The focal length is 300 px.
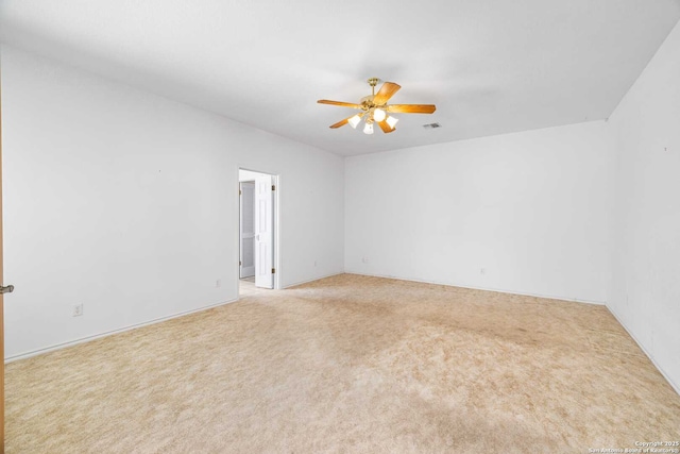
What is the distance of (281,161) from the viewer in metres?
5.39

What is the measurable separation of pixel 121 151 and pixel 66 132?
473 mm

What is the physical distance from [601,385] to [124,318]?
14.8ft

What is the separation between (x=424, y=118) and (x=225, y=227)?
332 cm

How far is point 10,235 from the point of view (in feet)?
8.68

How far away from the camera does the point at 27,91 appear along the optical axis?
2.74 m

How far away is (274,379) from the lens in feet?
7.98

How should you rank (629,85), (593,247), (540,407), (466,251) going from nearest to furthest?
(540,407) < (629,85) < (593,247) < (466,251)

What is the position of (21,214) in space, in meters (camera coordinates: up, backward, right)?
(0.11, -2.71, -2.83)

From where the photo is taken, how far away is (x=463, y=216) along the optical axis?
561cm

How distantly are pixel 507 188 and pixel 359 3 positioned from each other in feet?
13.8

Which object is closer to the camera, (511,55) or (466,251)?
(511,55)

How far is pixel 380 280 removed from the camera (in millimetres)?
6246

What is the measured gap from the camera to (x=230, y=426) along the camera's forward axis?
6.20ft

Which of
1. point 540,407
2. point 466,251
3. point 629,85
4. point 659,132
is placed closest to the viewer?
point 540,407

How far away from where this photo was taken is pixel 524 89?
3477mm

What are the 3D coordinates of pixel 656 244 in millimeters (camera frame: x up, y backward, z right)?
(-150, -2682, 2782)

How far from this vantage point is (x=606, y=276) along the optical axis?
14.6ft

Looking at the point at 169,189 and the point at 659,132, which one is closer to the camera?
the point at 659,132

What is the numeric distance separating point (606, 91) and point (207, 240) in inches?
207

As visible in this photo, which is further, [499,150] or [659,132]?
[499,150]

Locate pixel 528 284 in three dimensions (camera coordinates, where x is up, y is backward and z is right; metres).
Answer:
(-0.95, -5.02, 3.11)

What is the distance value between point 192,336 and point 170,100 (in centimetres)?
285
